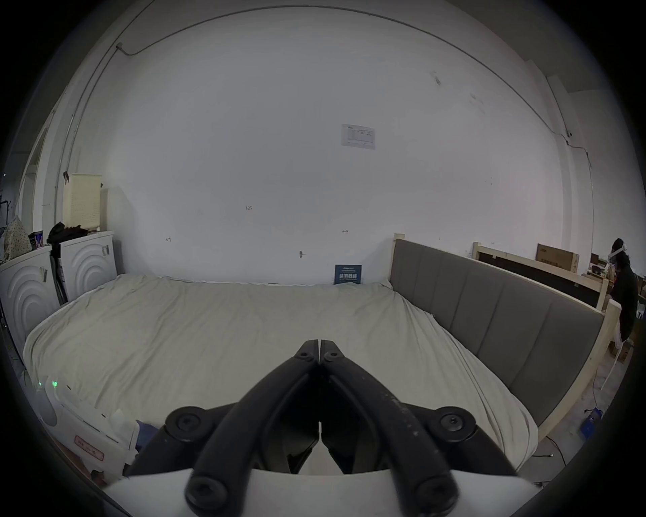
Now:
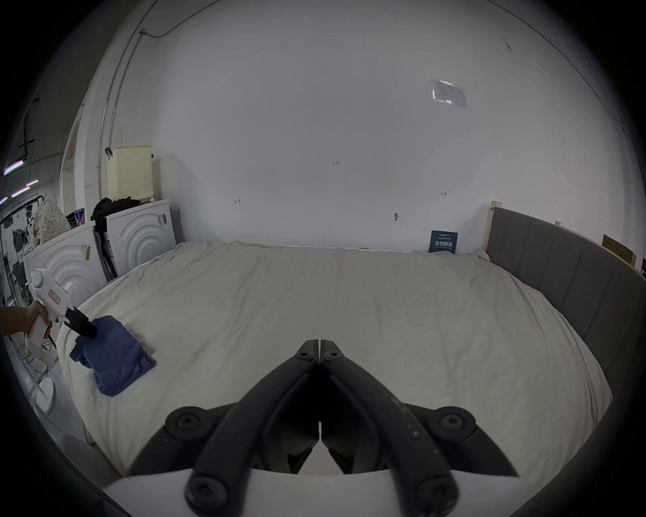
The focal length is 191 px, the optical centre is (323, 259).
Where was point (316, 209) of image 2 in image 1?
[231, 249]
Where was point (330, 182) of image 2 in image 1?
[243, 225]
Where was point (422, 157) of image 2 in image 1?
[325, 200]
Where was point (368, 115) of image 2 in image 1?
[278, 164]
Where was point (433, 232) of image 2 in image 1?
[337, 266]
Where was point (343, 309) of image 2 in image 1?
[231, 334]
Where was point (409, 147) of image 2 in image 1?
[313, 192]
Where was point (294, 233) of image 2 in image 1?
[215, 270]
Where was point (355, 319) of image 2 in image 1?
[236, 342]
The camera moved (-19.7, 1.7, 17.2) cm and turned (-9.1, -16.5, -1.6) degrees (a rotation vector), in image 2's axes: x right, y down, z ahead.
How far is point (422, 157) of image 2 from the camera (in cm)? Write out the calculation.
In image 1: (325, 200)
Lens distortion: too large to triangulate
Estimated depth ~ 84.8 cm
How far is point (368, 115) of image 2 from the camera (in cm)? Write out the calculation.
In image 1: (278, 164)
Lens distortion: too large to triangulate
Estimated depth ~ 81.9 cm
